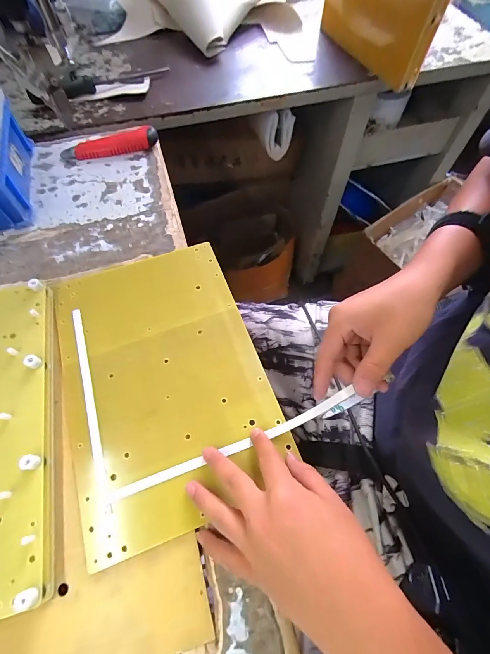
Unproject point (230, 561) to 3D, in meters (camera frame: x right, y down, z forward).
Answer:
(-0.011, 0.175, 0.231)

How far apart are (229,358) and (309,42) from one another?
817mm

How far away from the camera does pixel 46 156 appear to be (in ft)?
1.557

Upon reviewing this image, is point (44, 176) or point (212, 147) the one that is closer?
point (44, 176)

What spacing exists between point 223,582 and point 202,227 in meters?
0.974

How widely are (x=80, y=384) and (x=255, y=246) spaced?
0.939m

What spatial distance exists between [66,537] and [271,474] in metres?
0.183

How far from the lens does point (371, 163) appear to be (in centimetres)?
79.4

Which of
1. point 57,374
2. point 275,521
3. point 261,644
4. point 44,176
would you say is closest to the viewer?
point 275,521

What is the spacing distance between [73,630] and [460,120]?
1.101 metres

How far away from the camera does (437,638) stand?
175 millimetres

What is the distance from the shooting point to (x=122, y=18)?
0.650 metres

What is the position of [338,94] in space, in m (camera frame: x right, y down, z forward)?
(0.184, -0.456, 0.606)

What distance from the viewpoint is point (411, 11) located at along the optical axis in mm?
680

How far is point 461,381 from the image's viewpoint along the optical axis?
9.69 inches

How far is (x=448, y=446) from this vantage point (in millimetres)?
238

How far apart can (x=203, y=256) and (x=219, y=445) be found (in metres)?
0.227

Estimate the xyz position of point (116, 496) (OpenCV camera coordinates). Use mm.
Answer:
(-113, 149, 272)

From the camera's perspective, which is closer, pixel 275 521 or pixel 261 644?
pixel 275 521

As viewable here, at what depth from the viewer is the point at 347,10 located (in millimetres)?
677

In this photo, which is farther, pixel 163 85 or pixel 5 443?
pixel 163 85

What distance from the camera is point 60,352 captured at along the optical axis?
32.8cm

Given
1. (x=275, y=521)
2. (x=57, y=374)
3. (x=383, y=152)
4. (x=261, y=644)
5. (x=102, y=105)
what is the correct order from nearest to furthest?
1. (x=275, y=521)
2. (x=261, y=644)
3. (x=57, y=374)
4. (x=102, y=105)
5. (x=383, y=152)
